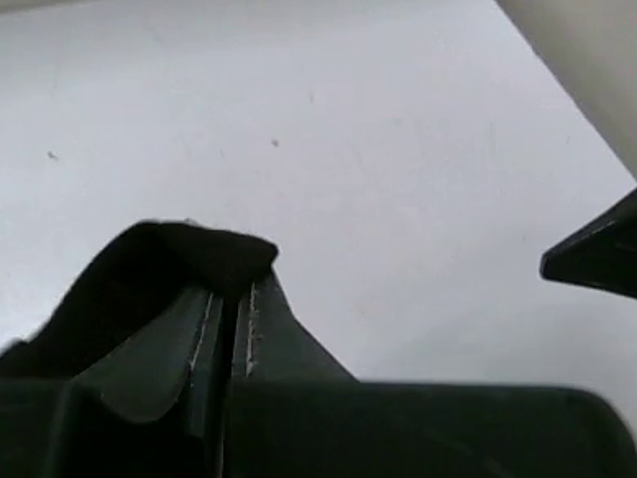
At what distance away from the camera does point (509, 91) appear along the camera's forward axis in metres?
0.772

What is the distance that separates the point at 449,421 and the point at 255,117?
61.1cm

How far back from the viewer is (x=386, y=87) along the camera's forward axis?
0.707 m

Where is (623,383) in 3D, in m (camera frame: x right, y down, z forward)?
(0.282, 0.133, 0.632)

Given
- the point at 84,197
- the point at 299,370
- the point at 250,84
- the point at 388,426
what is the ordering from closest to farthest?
the point at 388,426, the point at 299,370, the point at 84,197, the point at 250,84

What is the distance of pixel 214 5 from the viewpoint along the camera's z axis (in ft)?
2.231

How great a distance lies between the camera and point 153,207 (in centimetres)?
54.7

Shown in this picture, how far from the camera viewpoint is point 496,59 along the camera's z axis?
0.791 metres

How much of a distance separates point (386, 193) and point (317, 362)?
557mm

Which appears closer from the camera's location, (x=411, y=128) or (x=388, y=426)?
(x=388, y=426)

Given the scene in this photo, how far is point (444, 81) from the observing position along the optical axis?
2.436 ft

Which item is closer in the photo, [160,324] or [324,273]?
[160,324]

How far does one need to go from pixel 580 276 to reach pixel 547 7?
56.0 cm

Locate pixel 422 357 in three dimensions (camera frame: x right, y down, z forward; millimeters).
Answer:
(89, 101, 572)

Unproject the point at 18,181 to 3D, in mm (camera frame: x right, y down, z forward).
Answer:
(-249, -48, 516)

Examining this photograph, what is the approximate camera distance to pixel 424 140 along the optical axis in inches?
27.15

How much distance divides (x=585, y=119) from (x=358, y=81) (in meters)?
0.294

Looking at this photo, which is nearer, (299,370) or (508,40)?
(299,370)

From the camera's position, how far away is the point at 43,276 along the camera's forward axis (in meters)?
0.488

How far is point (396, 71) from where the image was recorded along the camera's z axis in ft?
2.377

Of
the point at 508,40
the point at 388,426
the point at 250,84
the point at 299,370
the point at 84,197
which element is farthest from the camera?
the point at 508,40

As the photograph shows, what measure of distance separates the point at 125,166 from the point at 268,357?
1.640 feet

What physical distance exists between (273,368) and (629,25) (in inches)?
30.02
